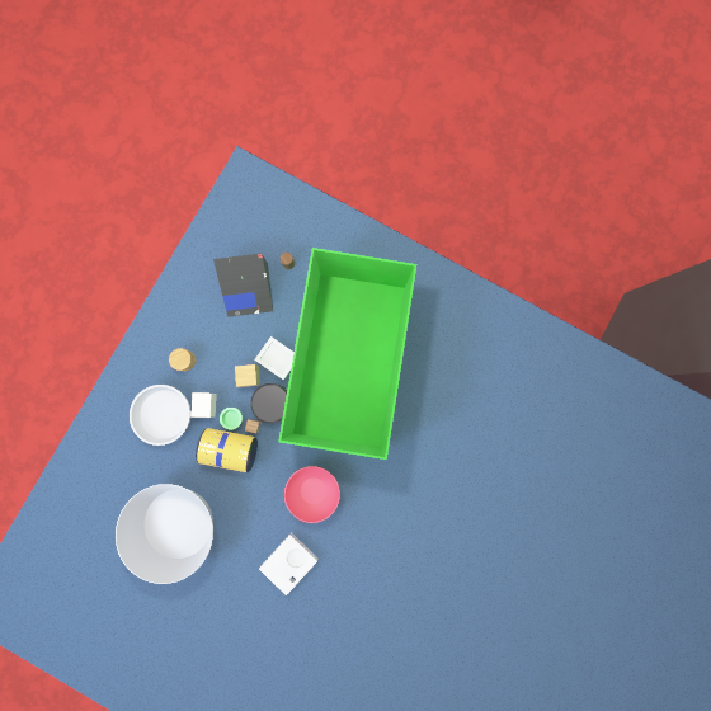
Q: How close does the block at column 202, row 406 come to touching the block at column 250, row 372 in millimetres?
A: 54
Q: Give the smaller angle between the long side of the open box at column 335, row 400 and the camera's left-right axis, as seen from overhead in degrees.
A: 81
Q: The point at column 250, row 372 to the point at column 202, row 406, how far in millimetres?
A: 123
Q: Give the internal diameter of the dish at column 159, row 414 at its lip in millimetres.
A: 119
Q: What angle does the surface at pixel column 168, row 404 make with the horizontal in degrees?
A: 0
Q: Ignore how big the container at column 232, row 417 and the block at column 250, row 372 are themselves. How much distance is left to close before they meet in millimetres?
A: 45
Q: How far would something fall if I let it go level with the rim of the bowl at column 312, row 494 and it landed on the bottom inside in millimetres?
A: 40
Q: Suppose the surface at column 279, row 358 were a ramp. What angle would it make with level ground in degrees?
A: 1
